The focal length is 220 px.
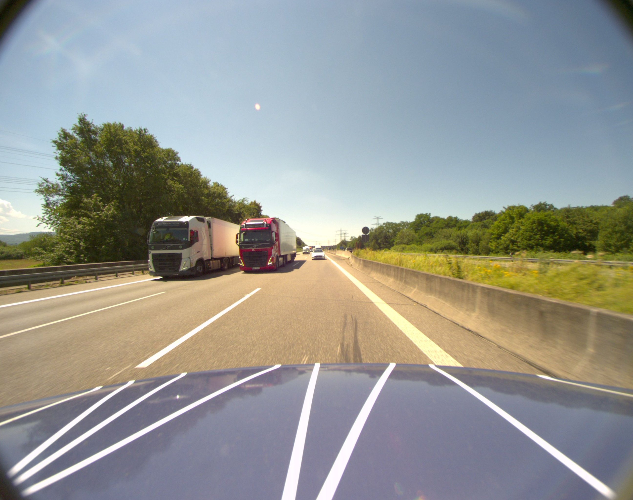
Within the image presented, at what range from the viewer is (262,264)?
15283 millimetres

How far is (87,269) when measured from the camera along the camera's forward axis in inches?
566

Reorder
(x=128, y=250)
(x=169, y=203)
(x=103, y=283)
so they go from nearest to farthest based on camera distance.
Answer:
(x=103, y=283) < (x=128, y=250) < (x=169, y=203)

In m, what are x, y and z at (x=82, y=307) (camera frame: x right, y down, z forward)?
(-7.60, 1.78, 7.18)

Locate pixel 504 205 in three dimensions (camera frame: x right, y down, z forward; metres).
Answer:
(39.74, -9.95, 47.21)

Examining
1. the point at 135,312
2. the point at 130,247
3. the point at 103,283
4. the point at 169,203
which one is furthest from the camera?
the point at 169,203

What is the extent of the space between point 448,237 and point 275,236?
234 ft

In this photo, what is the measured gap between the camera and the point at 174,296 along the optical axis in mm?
8403

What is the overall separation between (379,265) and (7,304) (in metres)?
14.4

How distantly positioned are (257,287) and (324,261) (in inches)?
732

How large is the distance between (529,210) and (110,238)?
6747 centimetres

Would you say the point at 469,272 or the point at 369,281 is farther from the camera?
the point at 369,281

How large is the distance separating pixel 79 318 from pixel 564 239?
57.3 meters

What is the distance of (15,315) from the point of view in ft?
21.2

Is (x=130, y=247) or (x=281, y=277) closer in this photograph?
(x=281, y=277)

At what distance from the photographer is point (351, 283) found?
10239 millimetres

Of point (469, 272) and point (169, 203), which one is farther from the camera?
point (169, 203)

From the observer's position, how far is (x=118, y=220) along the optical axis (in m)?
22.4

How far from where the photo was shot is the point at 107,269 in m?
13.8

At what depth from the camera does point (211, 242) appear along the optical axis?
51.4 ft

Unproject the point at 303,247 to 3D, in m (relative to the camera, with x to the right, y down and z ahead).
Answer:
(-4.88, -1.82, 77.90)

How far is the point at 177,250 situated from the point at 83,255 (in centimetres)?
1077

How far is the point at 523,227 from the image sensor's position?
4108 cm
